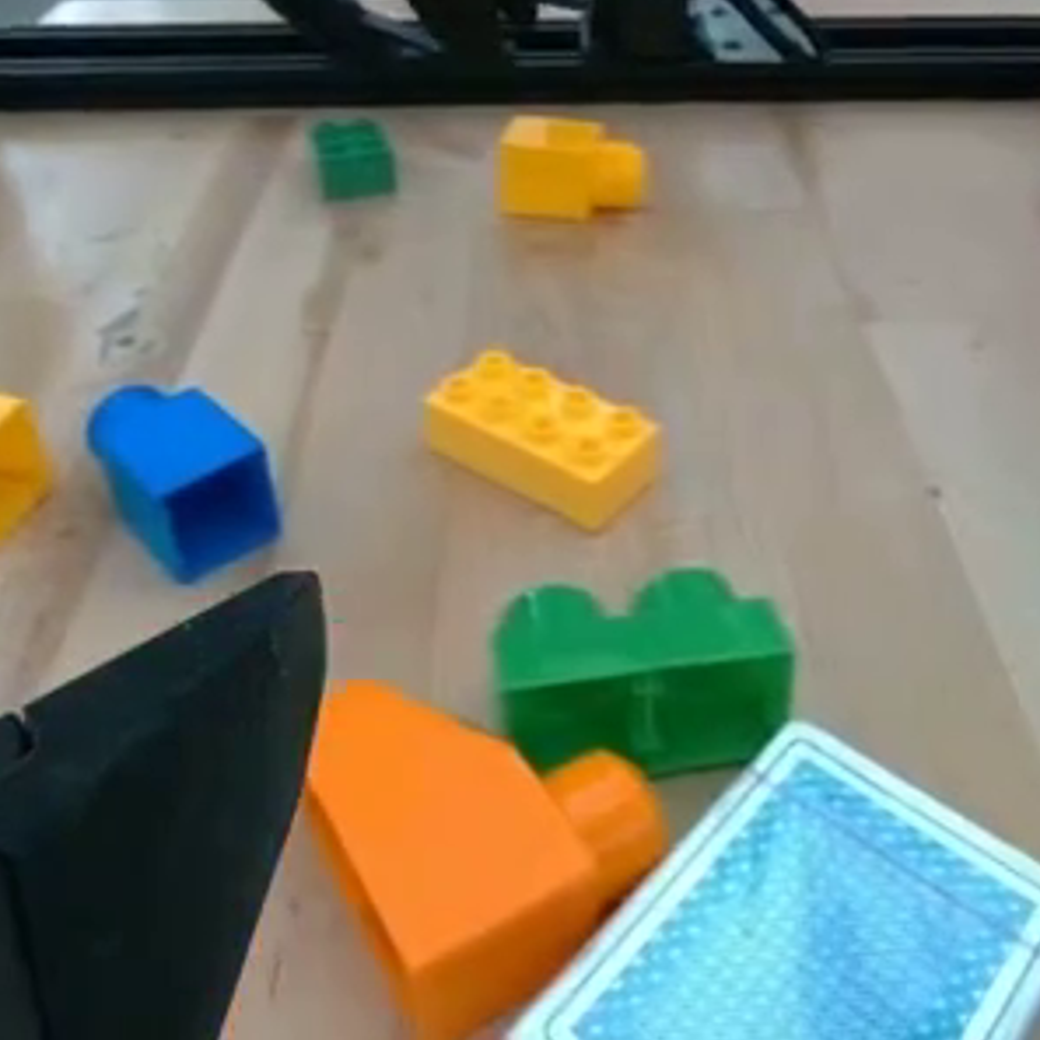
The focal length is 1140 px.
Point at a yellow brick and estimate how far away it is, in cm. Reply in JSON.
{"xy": [548, 439], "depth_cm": 31.6}
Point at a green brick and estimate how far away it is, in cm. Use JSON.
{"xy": [649, 667], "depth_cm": 23.7}
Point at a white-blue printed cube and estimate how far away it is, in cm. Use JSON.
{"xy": [824, 898], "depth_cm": 21.1}
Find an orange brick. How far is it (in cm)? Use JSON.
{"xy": [460, 821], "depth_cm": 20.8}
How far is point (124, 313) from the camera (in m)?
0.411
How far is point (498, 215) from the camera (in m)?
0.472
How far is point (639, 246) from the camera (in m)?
0.449
